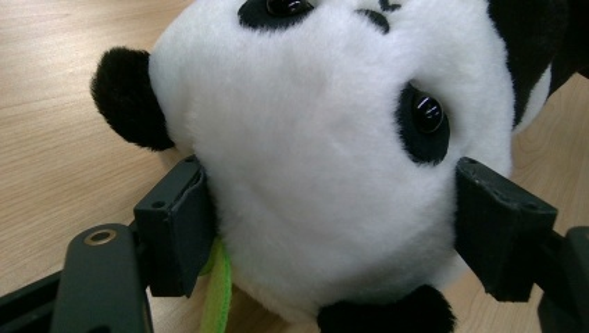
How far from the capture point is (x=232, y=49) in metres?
0.071

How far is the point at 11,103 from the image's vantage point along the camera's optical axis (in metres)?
0.149

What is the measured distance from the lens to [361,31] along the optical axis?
64 millimetres

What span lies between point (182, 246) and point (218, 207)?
0.063ft

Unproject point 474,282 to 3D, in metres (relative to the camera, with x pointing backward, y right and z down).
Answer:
(-0.160, 0.096, 0.062)

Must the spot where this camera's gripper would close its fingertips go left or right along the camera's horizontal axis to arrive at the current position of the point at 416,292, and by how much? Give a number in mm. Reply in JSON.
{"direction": "right", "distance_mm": 22}

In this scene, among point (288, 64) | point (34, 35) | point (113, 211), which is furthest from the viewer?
point (34, 35)

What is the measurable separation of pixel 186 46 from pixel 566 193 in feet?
0.951

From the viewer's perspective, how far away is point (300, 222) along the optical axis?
71 mm

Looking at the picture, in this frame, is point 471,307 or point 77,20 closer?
point 471,307

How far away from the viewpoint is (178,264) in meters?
0.064

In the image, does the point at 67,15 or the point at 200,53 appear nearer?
the point at 200,53

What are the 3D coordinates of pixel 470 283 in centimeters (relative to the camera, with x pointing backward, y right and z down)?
(-15.9, 9.3, 6.2)

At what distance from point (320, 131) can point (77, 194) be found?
0.400 ft

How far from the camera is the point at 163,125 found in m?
0.091

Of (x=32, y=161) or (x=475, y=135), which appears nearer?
(x=475, y=135)

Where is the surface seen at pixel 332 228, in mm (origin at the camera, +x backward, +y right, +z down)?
(-70, 9, 14)

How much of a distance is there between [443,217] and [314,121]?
1.57 inches

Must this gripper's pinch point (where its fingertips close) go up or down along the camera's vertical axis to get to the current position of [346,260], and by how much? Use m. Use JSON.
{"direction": "down", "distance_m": 0.020}

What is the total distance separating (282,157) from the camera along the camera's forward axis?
0.226 ft

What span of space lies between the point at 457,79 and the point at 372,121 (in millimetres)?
25

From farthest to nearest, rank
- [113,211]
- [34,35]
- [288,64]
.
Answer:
[34,35] → [113,211] → [288,64]

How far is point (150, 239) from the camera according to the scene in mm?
63

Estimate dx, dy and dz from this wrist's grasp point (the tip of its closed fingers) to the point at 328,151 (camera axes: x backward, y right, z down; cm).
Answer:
(4.7, -0.3, -0.5)

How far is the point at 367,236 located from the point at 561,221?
0.223 meters

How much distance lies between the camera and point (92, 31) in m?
0.195

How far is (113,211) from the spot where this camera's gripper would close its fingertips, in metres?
0.092
